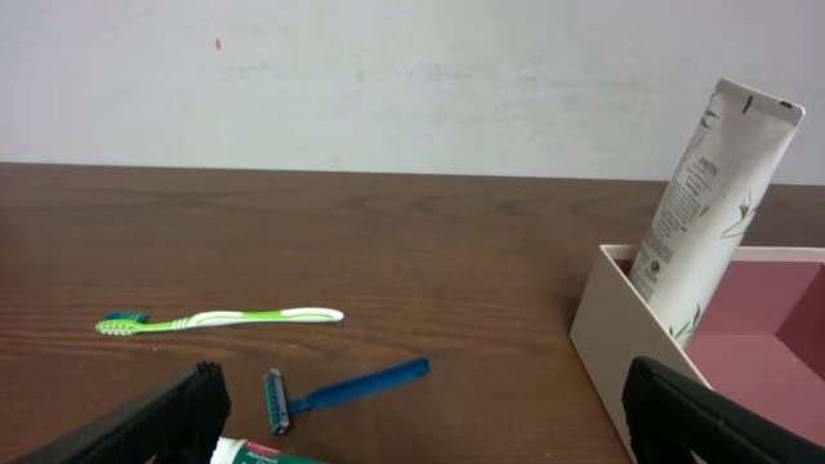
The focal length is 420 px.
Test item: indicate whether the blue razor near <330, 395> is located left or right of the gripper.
Left
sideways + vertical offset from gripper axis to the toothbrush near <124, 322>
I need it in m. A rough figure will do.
Left 0.23 meters and down 0.14 meters
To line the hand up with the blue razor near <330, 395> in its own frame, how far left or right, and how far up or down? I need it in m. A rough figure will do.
Left 0.06 meters and down 0.15 meters
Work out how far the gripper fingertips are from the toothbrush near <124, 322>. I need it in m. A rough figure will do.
0.33 meters
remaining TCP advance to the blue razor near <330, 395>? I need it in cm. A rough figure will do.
14 centimeters
